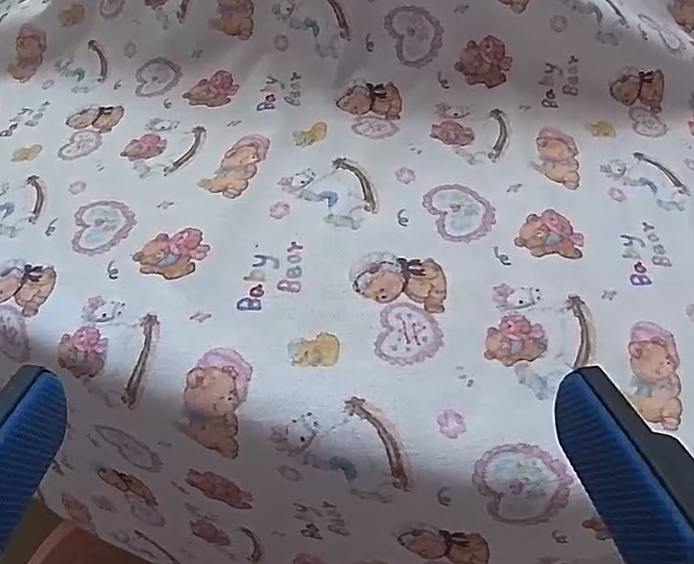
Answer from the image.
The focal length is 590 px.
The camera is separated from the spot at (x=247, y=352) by 0.214 m.
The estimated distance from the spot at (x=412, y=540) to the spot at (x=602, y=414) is 0.147 m.
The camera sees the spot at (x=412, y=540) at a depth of 0.216 m.
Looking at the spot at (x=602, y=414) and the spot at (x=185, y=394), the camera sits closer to the spot at (x=602, y=414).
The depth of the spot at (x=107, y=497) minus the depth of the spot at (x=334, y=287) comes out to 0.060 m.
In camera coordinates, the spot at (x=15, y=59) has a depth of 0.350 m.
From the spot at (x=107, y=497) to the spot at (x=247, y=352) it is 0.157 m.
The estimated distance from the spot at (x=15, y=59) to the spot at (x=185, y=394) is 0.302 m.
